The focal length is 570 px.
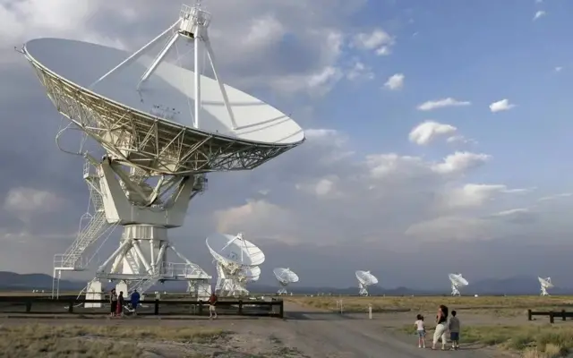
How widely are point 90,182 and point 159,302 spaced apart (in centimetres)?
1096

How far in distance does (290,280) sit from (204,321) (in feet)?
176

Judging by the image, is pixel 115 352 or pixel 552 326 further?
pixel 552 326

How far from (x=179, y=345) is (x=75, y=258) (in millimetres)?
20131

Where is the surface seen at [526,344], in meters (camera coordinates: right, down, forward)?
(7.46, 5.13, 17.56)

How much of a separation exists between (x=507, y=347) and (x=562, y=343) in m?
1.60

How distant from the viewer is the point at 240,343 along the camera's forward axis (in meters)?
16.7

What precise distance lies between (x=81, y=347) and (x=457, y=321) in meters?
10.5

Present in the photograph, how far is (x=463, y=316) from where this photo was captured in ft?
105

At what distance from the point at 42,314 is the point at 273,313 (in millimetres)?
10201

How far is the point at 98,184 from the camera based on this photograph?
33500mm

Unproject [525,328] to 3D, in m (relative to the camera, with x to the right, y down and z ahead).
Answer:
(9.11, 5.71, 21.53)

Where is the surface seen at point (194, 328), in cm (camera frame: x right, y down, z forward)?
(-316, 516, 1947)

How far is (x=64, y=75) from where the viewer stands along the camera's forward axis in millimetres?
27656

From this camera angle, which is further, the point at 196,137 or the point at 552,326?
the point at 196,137

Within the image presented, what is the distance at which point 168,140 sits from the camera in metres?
29.0

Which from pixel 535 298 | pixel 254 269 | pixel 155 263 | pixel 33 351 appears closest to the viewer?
pixel 33 351

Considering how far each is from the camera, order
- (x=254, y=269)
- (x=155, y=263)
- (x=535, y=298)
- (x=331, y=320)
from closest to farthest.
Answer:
(x=331, y=320), (x=155, y=263), (x=254, y=269), (x=535, y=298)

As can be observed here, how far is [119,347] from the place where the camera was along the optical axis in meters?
12.9

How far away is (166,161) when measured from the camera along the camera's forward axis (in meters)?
30.8

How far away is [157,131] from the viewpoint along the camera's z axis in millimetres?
27797

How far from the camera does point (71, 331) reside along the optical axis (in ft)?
55.6

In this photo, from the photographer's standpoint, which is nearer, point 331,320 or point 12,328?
point 12,328
